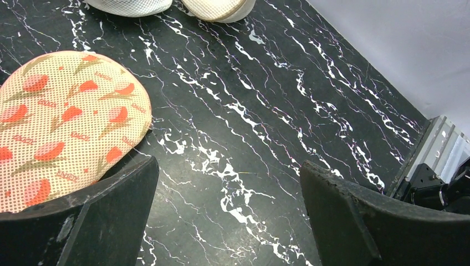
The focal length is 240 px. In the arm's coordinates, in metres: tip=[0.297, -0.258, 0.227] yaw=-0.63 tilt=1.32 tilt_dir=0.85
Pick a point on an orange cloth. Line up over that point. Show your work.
Orange cloth: at (61, 122)
Going straight down, the gripper lands at: (179, 210)
Error right in the image ≈ -0.155 m
Error up in the image ≈ 0.086 m
Image right, in the arm's axes = (cos(yaw), sin(yaw)) = (cos(-0.63), sin(-0.63)) = (0.808, -0.589)
Image up, in the arm's axes = (-sin(yaw), cos(yaw)) = (0.589, 0.808)
Move = error right × image right + error up × image up = -0.155 × (0.808, -0.589) + 0.086 × (0.589, 0.808) = (-0.075, 0.161) m
New position = tip + move = (0.297, -0.258) + (-0.075, 0.161) = (0.222, -0.097) m
Length of the move = √((-0.075)² + 0.161²) = 0.178 m
Lined up to begin with (within 0.02 m)? 0.178 ≥ 0.02, so no
